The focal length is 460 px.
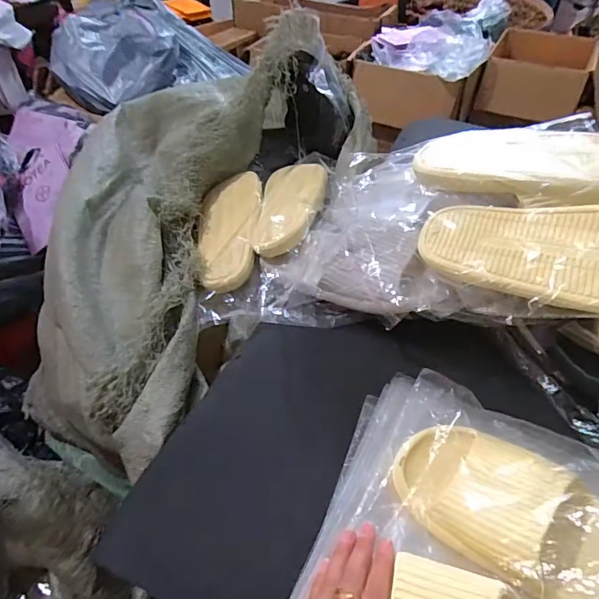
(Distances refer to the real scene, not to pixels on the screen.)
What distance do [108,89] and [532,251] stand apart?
1.288 metres

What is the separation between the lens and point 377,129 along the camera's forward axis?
178.7cm

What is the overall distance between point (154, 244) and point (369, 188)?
293mm

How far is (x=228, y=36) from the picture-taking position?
2.225 m

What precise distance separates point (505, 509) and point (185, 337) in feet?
1.231

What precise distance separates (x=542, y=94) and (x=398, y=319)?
5.928 ft

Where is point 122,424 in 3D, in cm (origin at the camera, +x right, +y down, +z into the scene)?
(-19.8, 14.0, 51.3)

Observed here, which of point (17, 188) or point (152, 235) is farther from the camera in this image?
point (17, 188)

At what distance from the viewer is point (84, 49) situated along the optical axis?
126.3cm

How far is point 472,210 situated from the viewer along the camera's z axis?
1.574 ft

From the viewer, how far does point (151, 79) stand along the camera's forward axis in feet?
4.223

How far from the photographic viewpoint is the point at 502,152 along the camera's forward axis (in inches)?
20.62

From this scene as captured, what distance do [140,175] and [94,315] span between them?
0.314 meters

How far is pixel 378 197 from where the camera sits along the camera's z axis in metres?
0.561

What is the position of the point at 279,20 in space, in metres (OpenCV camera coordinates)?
(-0.033, -0.448, 0.736)

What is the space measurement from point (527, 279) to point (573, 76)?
180.7cm

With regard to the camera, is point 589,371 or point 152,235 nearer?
point 589,371

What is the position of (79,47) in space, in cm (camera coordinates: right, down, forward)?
(-60.9, -69.7, 127.0)

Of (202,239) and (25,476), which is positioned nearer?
(25,476)

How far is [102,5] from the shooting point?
1.453 meters

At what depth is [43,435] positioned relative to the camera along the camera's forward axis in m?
0.903

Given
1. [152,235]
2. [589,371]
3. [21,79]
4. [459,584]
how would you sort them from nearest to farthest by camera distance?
[459,584] → [589,371] → [152,235] → [21,79]

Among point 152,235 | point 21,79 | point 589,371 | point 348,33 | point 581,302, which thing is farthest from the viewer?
point 348,33
